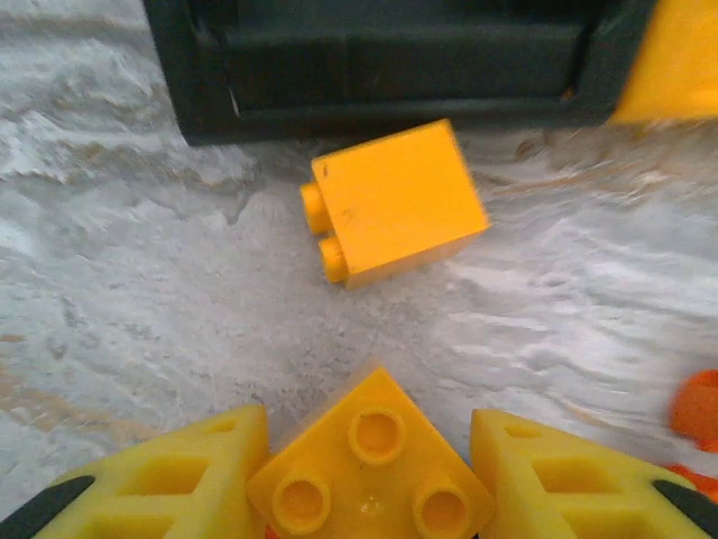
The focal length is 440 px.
Work out whether the surface at 536,317 or the black bin at 381,57 is the more distant one.
The farther one is the surface at 536,317.
Work out whether the surface at 235,343 or the yellow brick at 370,473 is the more distant one.
The farther one is the surface at 235,343.
Work out whether the surface at 613,107 or the surface at 665,291 is the more distant one.
The farther one is the surface at 665,291.
Work out whether the surface at 506,362 or the surface at 419,75 is the more distant one.
The farther one is the surface at 506,362.
Need depth of the surface at 132,92 from the camera.
Approximately 14.7 centimeters.
Estimate, in the real 3D scene, the distance from the black bin at 381,57 to the yellow brick at 370,473.
~9.5 centimeters
Measure the surface at 665,291 to the surface at 132,92, straight line.
Straight line: 19.2 centimeters.
